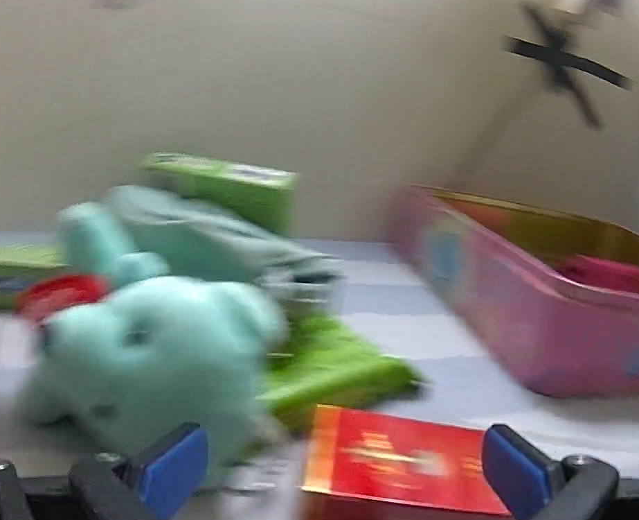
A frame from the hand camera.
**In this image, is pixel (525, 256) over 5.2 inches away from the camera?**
yes

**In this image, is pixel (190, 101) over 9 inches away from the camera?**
yes

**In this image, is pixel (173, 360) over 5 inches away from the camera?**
yes

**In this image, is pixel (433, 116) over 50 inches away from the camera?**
no

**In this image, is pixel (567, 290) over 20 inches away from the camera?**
no

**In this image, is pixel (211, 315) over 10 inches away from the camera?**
no

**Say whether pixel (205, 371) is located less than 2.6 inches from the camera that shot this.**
no

